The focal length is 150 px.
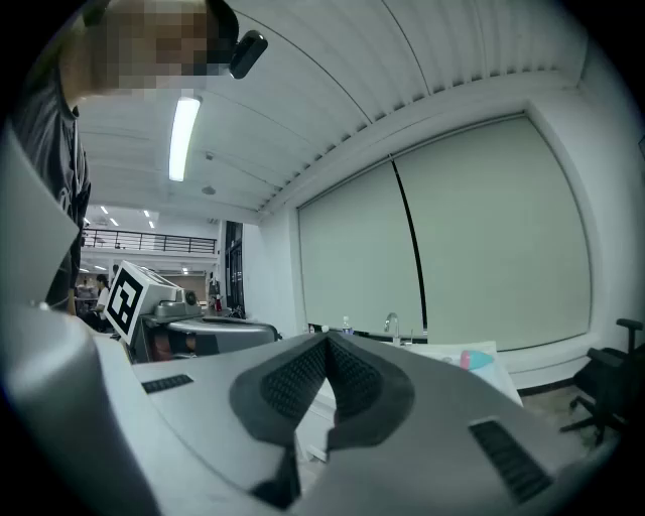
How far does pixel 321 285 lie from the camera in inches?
89.04

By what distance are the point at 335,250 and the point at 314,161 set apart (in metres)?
1.358

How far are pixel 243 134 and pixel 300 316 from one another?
105.92 inches

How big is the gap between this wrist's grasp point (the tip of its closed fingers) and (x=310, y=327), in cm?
251.2

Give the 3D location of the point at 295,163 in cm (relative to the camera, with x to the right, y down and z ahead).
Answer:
(-45.9, -139.7, 202.9)

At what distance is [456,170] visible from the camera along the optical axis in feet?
3.695

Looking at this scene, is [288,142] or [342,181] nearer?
[288,142]

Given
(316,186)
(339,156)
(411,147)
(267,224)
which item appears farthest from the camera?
(267,224)

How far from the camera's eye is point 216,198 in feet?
7.883

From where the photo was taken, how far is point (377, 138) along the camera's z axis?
1.440 meters

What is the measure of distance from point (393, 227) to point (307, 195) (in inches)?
58.38

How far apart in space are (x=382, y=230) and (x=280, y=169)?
5.751ft

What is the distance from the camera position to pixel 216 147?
140.6 centimetres

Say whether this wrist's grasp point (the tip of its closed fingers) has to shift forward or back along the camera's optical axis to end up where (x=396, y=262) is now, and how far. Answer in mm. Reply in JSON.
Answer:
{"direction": "forward", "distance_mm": 1451}

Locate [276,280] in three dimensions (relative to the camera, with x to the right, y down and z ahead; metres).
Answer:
(-0.935, 0.431, 2.745)

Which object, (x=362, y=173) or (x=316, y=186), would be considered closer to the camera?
(x=362, y=173)

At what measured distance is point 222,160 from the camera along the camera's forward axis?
1.639 metres

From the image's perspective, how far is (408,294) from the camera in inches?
57.12

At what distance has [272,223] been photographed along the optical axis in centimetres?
294.3

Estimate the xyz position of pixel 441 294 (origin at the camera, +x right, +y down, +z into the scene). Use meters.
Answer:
(1.097, 0.354, 1.228)

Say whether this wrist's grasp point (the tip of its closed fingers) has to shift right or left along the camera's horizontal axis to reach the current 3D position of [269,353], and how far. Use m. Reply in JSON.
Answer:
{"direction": "left", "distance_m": 0.026}

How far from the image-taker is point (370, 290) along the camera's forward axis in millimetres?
1745

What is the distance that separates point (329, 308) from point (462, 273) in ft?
5.566

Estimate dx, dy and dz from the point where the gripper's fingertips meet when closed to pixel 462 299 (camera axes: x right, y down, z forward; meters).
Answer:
(1.245, 0.333, 0.988)

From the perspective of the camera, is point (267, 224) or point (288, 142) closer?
point (288, 142)

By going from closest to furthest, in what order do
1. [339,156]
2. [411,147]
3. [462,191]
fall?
[462,191] < [411,147] < [339,156]

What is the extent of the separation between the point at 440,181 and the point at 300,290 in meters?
2.425
